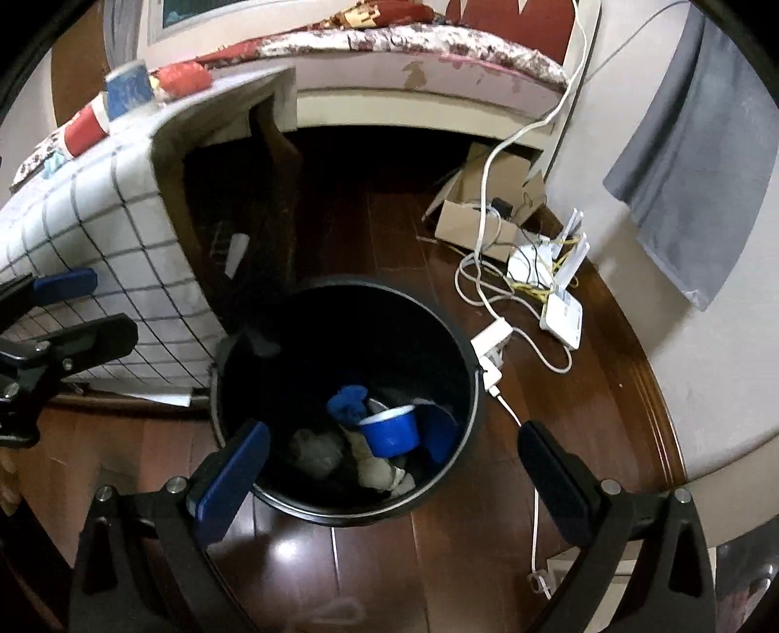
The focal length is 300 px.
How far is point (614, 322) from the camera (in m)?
0.581
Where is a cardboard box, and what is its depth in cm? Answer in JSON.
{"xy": [458, 223], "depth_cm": 67.3}
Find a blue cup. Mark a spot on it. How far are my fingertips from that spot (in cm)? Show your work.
Where the fingertips would meet: at (395, 418), depth ≈ 12.9 cm
Blue cup: at (390, 431), depth ≈ 37.0 cm
Ahead = object depth − fingertip depth = 37.0 − 12.9 = 24.1 cm
Right of the fingertips ≈ -0.3 cm
Down from the fingertips ≈ 8.6 cm
Total distance = √(ahead² + right² + down²) = √(24.1² + (-0.3)² + 8.6²) = 25.6 cm
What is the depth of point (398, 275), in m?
0.656
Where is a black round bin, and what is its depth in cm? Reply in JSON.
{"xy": [342, 330], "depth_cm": 35.7}
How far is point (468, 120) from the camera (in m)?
0.605
